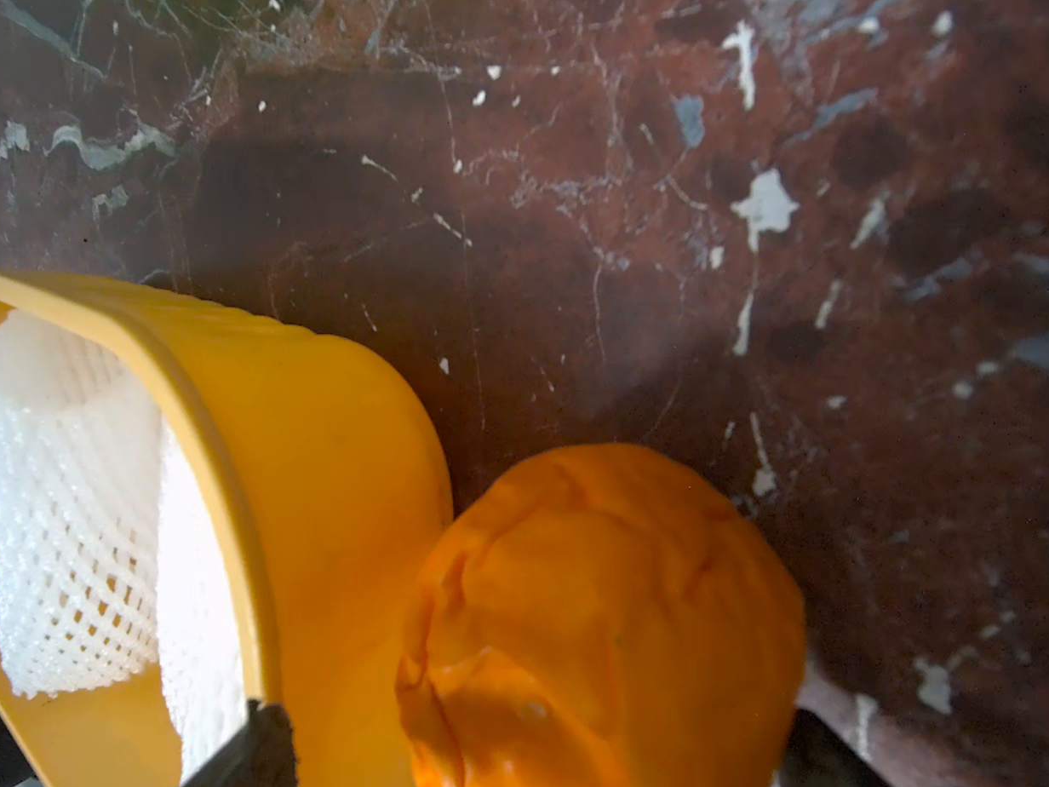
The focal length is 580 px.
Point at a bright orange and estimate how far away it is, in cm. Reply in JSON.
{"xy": [602, 662], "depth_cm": 7.6}
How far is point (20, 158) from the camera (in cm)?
29.0
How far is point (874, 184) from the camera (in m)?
0.09
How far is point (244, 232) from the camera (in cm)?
18.9
